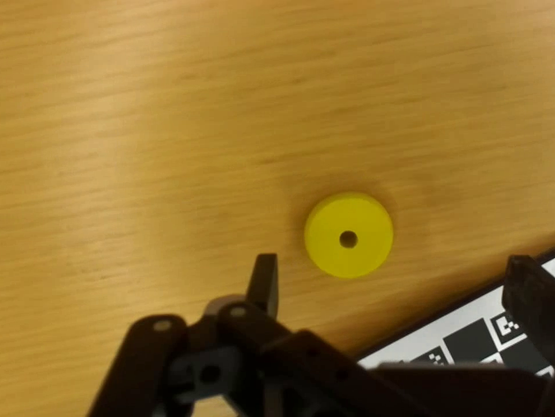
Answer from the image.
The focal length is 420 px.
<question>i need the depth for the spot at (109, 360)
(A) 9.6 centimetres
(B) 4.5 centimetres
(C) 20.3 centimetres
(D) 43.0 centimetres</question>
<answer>C</answer>
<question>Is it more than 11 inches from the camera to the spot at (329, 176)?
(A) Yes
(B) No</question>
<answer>B</answer>
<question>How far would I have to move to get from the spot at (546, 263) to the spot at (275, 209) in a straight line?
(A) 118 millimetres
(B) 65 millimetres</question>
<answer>A</answer>
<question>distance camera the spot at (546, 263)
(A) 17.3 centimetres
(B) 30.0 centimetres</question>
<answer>A</answer>
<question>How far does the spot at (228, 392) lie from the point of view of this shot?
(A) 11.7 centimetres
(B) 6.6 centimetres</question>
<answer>A</answer>
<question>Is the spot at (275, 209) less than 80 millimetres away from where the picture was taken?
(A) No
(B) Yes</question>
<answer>A</answer>
